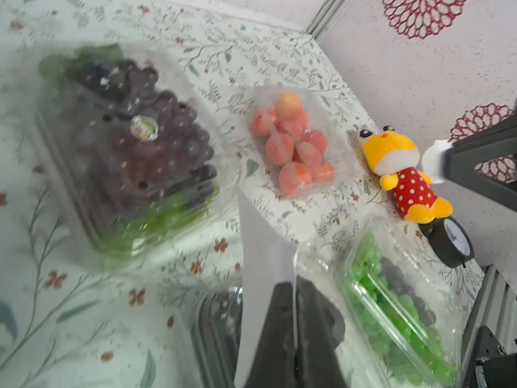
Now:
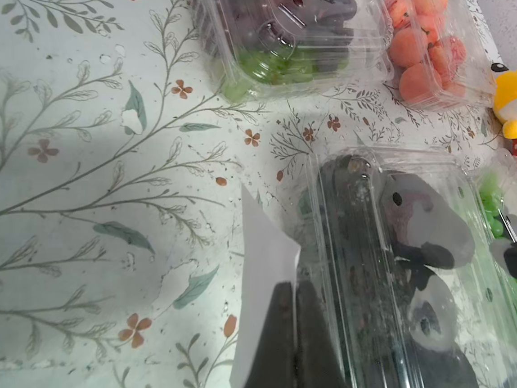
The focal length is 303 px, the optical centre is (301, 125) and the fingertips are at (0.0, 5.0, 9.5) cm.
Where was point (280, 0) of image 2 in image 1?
[137, 177]
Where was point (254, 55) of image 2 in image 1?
[120, 230]
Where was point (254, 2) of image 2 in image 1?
[114, 186]
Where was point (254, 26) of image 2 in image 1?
[116, 207]
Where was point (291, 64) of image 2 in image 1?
[164, 215]
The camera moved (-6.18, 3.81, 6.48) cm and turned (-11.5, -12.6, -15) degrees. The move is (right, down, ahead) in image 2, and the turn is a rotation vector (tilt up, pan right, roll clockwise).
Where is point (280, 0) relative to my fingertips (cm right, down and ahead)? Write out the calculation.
In image 1: (137, 177)
Lens distortion: small, but non-square pixels can throw off triangulation
Estimated depth ≈ 19.2 cm
Right of the camera ≈ -1.3 cm
Down from the camera ≈ -7.4 cm
Offset = (right, down, depth) − fingertips = (-1.3, -7.4, 19.2) − (0.0, 5.0, 9.5) = (-1.3, -12.4, 9.7) cm
Between the fingers? no
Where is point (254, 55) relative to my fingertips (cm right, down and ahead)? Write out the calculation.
In image 1: (120, 230)
Lens distortion: small, but non-square pixels can throw off triangulation
Estimated depth ≈ 18.1 cm
Right of the camera ≈ -2.8 cm
Down from the camera ≈ -3.9 cm
Offset = (right, down, depth) − fingertips = (-2.8, -3.9, 18.1) − (0.0, 5.0, 9.5) = (-2.8, -8.9, 8.6) cm
Between the fingers? no
